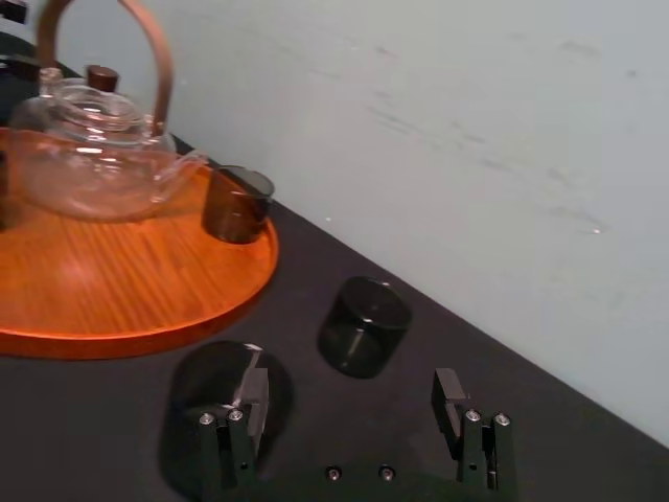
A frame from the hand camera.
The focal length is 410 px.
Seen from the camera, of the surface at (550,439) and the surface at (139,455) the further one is the surface at (550,439).
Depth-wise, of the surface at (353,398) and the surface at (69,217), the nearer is the surface at (353,398).
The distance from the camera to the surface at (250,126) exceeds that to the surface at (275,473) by 318mm.
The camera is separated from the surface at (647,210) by 377mm.
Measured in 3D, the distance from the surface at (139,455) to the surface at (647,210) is 452mm.
